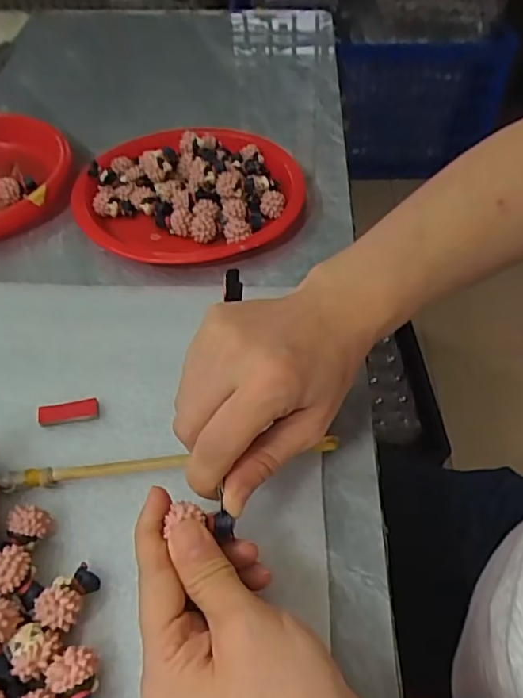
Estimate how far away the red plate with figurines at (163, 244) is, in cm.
45.2
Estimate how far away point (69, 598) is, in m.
0.244
